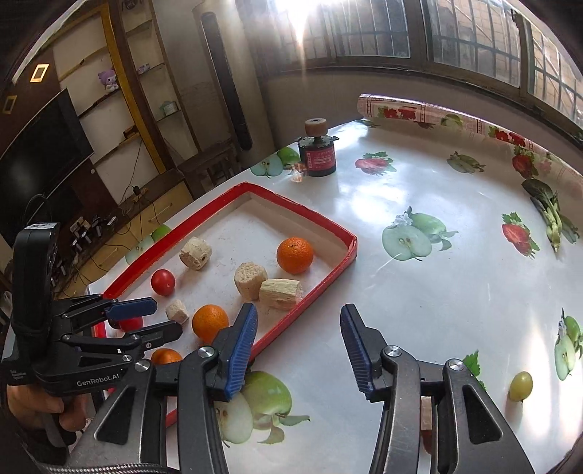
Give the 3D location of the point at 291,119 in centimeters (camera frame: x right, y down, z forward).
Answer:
(-5.0, -115.7, 173.4)

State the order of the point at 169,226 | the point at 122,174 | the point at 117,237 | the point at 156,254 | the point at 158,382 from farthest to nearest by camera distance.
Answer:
the point at 122,174, the point at 117,237, the point at 169,226, the point at 156,254, the point at 158,382

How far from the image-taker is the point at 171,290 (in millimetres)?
234

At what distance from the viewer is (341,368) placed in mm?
162

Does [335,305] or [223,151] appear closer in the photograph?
[335,305]

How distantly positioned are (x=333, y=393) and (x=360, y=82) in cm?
155.1

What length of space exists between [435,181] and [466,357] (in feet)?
0.887

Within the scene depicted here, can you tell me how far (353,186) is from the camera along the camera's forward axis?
320 mm

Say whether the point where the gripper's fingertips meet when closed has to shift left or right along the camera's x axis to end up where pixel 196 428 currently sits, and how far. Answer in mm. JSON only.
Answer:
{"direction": "left", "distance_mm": 29}

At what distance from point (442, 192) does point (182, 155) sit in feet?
6.789

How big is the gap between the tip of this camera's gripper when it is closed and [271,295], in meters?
0.065

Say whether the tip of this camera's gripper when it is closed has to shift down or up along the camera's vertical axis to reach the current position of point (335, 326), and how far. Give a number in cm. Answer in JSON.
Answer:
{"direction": "down", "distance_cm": 3.0}

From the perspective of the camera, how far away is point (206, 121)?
64.49 inches

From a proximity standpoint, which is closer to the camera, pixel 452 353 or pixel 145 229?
pixel 452 353

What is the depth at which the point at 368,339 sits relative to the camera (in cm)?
8.8

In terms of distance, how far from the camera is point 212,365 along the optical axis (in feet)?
0.240

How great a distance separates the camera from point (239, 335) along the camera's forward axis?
3.61 inches

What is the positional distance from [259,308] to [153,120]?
197.4 cm

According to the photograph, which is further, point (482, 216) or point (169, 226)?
point (169, 226)

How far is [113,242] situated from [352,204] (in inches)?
70.33

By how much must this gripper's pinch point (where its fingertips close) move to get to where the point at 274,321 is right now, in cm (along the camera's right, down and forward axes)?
(-2.3, 2.8, 7.1)

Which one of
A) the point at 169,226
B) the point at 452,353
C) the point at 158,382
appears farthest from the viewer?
the point at 169,226

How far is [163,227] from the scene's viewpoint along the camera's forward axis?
0.304 metres

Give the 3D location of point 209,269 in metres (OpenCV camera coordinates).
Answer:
(-0.105, 0.023, 0.254)

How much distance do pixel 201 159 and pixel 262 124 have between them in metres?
0.706

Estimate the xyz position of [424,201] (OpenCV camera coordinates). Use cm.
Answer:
(17.8, -7.0, 27.3)

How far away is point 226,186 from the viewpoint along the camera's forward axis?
1.124ft
